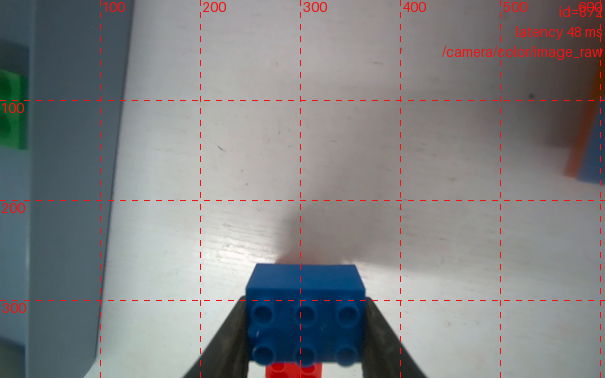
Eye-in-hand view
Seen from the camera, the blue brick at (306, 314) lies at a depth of 8 centimetres.
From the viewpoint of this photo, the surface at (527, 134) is 10 centimetres away.
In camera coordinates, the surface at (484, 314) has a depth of 12 centimetres.
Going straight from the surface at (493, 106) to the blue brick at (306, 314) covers 12 centimetres.
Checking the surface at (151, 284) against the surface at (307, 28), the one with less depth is the surface at (307, 28).
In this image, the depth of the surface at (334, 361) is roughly 8 centimetres.
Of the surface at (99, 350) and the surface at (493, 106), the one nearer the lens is the surface at (493, 106).
